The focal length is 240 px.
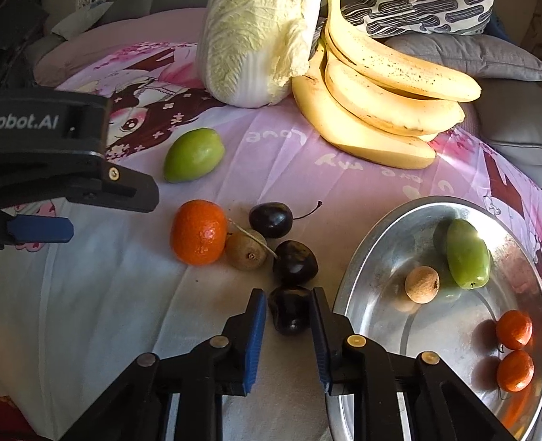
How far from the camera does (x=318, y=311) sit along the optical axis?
95 millimetres

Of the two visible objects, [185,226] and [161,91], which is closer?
[185,226]

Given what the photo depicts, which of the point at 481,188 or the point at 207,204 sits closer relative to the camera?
the point at 207,204

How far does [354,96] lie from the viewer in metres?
0.18

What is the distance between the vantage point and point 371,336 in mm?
129

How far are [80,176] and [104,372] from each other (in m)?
0.12

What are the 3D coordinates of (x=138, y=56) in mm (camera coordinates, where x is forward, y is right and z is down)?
(350, -269, -327)

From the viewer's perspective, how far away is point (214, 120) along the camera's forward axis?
232 millimetres

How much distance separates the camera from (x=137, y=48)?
0.39 meters

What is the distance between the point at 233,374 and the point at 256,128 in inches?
8.14

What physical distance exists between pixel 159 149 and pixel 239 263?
0.471ft

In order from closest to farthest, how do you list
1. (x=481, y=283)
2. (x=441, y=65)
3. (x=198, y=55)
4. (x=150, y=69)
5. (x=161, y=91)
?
(x=481, y=283) < (x=198, y=55) < (x=161, y=91) < (x=150, y=69) < (x=441, y=65)

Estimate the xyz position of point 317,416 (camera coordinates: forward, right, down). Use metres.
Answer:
(0.102, 0.024, 0.109)

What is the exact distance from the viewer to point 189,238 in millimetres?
133

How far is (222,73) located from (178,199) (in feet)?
0.43

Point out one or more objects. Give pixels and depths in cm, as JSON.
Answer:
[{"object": "cartoon-print sheet", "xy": [96, 308], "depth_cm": 12.7}, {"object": "dark cherry", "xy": [287, 308], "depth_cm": 12.2}]

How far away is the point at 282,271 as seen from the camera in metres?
0.14

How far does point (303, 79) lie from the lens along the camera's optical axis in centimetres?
20.3
